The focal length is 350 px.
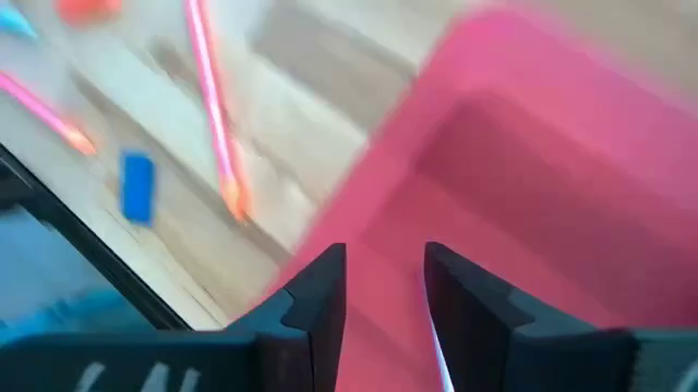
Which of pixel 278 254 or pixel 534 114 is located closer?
pixel 534 114

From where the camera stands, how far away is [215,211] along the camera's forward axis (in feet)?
0.780

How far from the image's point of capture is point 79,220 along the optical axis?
27.4cm

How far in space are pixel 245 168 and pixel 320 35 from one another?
0.308ft

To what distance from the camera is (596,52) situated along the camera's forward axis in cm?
17.0

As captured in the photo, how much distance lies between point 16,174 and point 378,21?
301 mm

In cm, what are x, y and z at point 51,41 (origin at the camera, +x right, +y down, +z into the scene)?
(-23.4, -11.9, 26.9)

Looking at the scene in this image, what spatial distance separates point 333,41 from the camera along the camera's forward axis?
207 millimetres

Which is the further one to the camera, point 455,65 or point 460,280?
point 455,65

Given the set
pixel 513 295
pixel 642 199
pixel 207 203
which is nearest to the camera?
pixel 513 295

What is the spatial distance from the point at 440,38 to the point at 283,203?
132 millimetres

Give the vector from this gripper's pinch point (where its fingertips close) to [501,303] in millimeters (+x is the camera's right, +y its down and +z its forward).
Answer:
(17, 2, -41)

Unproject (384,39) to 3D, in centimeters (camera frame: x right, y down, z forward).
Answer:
(1.6, -8.8, 19.8)

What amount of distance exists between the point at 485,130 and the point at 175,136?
0.661 feet

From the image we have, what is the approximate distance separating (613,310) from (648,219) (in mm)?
48

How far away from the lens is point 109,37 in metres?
0.253

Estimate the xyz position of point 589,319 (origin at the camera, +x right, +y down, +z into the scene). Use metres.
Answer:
(0.119, 0.063, 0.179)

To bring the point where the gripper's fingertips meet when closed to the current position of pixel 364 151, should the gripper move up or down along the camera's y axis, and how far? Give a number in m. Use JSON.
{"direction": "up", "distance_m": 0.044}

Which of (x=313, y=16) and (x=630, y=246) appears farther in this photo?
(x=313, y=16)

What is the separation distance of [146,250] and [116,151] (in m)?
0.077

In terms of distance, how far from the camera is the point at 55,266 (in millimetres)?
283

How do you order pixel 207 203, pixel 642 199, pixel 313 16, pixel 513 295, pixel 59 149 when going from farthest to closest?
pixel 59 149, pixel 207 203, pixel 313 16, pixel 642 199, pixel 513 295

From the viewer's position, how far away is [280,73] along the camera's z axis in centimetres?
21.7

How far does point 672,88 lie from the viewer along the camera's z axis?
6.42 inches

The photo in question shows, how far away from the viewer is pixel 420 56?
0.635ft

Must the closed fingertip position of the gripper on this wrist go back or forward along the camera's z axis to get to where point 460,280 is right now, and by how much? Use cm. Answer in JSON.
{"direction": "back", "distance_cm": 3.0}

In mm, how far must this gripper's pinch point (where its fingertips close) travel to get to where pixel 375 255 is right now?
100
